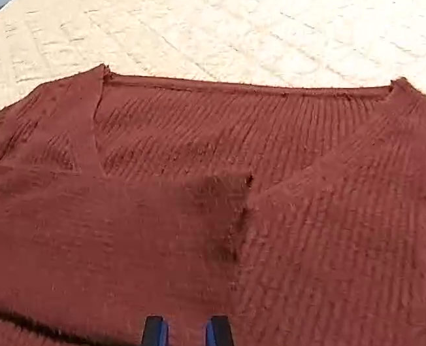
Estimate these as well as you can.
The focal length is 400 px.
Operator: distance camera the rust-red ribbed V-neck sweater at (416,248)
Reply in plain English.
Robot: Its depth is about 0.137 metres.
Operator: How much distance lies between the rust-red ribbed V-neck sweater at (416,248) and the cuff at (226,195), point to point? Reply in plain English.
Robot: Roughly 0.078 metres.
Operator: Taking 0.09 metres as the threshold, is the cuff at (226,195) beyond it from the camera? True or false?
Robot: True.
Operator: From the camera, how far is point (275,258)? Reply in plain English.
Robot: About 0.149 metres.
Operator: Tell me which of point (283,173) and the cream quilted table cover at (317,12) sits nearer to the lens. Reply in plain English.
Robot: Point (283,173) is the nearer one.
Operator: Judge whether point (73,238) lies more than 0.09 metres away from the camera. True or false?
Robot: True.
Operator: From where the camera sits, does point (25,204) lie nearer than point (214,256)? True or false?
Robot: False.
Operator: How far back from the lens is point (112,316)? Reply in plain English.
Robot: It's 0.139 metres away.
